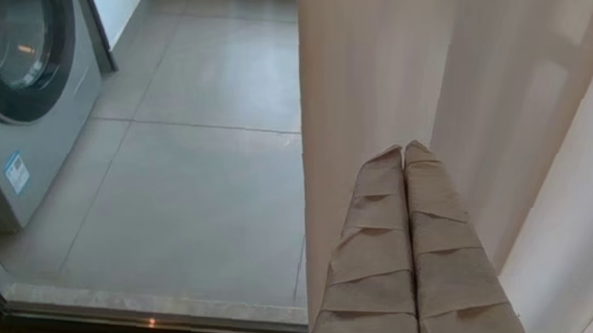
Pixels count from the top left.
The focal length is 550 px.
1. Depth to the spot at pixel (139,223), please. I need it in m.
1.5 meters or so.
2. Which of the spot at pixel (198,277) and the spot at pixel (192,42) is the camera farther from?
The spot at pixel (192,42).
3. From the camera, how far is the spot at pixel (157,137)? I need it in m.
Maybe 1.7 meters.
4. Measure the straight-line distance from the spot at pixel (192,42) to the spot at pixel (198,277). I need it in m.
About 0.9 meters, straight-line.
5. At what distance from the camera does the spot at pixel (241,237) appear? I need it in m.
1.5 meters or so.
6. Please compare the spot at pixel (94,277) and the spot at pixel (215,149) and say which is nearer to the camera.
I'd say the spot at pixel (94,277).
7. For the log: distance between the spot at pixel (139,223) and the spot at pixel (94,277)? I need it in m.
My estimate is 0.2 meters.
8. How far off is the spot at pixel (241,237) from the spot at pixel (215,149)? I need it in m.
Roughly 0.3 meters.
